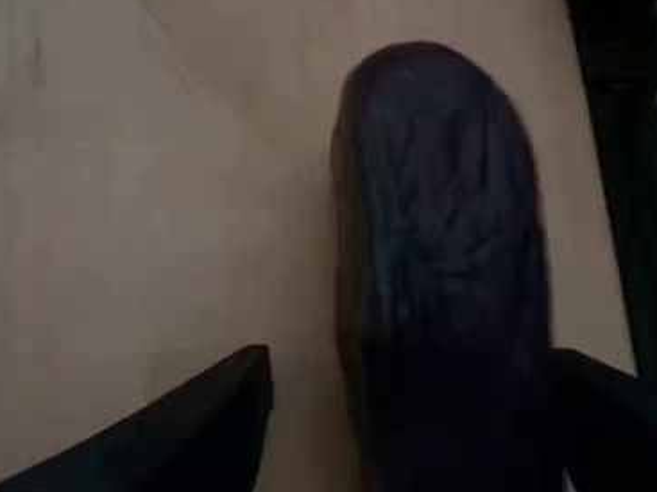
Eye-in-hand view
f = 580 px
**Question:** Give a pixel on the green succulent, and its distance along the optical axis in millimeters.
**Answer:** I can't answer that: there isn't a green succulent in the photo.

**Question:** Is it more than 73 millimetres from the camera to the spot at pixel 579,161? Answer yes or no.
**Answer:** Yes

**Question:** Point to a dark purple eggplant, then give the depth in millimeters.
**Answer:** 443,292, 91 millimetres

